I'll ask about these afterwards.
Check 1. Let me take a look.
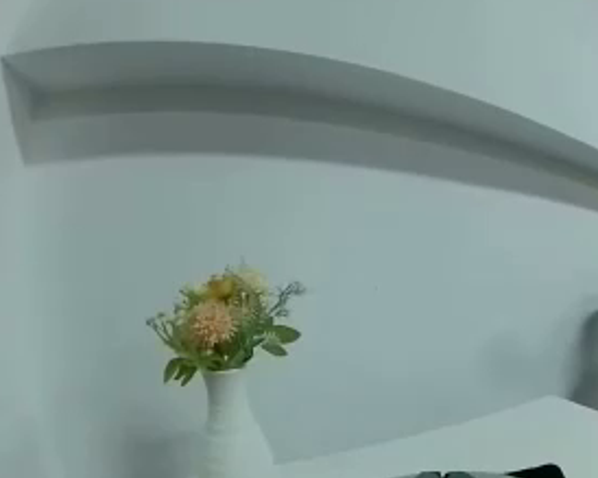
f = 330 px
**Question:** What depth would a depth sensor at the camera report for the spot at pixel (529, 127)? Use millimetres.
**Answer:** 747

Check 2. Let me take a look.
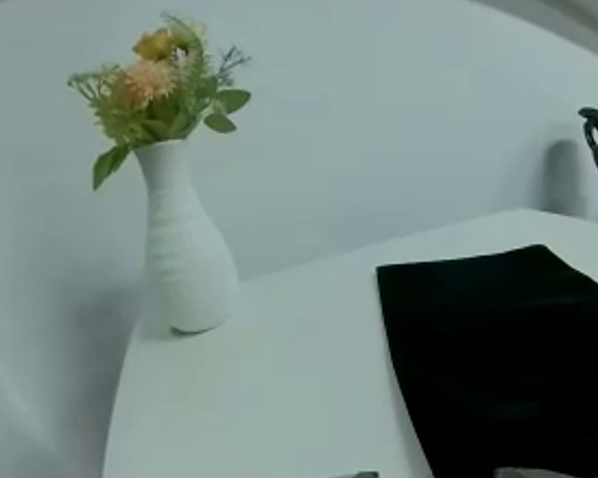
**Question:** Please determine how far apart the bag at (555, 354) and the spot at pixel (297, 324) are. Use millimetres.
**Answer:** 255

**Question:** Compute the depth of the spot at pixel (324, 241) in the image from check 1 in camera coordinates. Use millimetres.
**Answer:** 745

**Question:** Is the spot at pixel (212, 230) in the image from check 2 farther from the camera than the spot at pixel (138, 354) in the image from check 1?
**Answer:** no

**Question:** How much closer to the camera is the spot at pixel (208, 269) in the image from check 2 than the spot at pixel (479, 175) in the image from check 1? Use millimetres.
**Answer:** 445

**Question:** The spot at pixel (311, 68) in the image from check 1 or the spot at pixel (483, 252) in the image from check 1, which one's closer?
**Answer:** spot at pixel (311, 68) in the image from check 1

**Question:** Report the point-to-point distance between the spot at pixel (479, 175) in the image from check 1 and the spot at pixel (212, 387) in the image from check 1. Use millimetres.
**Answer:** 822

